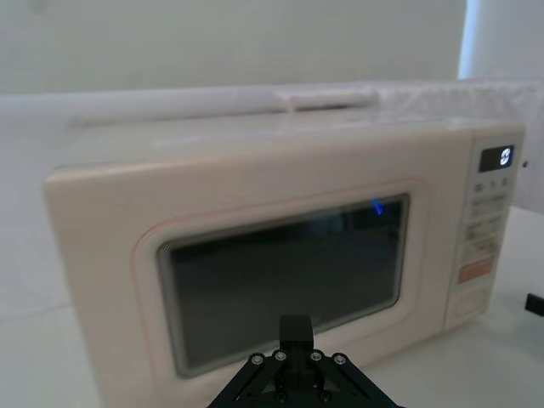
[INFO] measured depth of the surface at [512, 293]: 48 centimeters
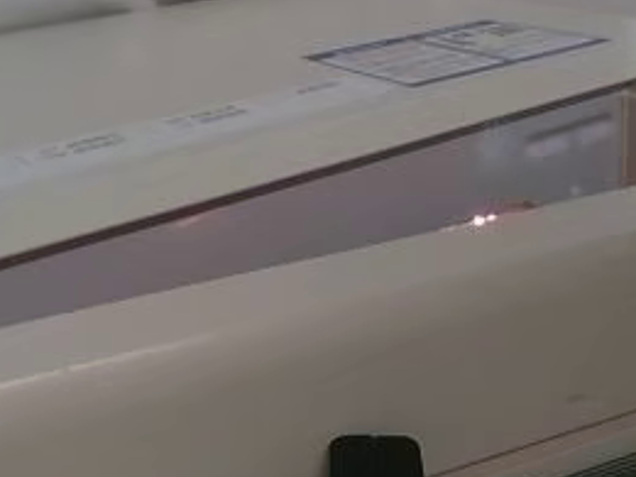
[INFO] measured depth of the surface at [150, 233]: 21 centimeters
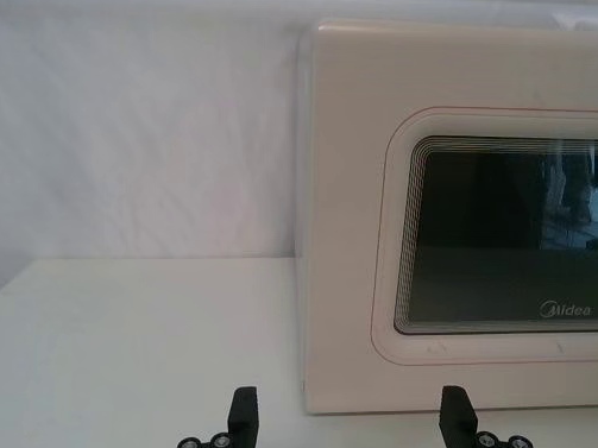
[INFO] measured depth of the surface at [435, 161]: 25 centimeters
